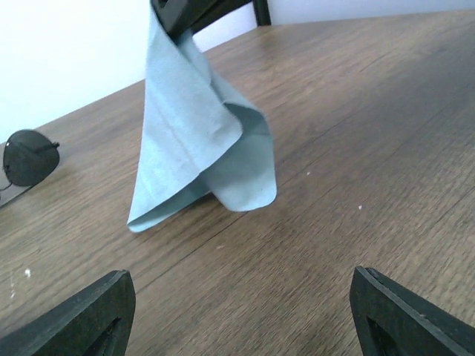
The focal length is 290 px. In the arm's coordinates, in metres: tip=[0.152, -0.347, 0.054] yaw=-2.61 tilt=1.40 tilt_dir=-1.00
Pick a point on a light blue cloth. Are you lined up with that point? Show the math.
Light blue cloth: pixel (206, 139)
Going straight down, the gripper lands at: (268, 351)
Gap right in the image ~ -0.013 m
Gap up in the image ~ 0.072 m
Image right, in the arm's axes = (cos(yaw), sin(yaw)) = (cos(-2.61), sin(-2.61)) = (-0.862, -0.507)
Image up, in the arm's axes = (-sin(yaw), cos(yaw)) = (0.507, -0.862)
Move = gap right * image right + gap up * image up = -0.013 * (-0.862, -0.507) + 0.072 * (0.507, -0.862) = (0.048, -0.055) m
Goal = tip + move = (0.152, -0.347) + (0.048, -0.055) = (0.200, -0.402) m
Distance to move = sqrt(0.048**2 + (-0.055)**2) = 0.073 m
Lined up (within 0.02 m)? 0.073 >= 0.02, so no
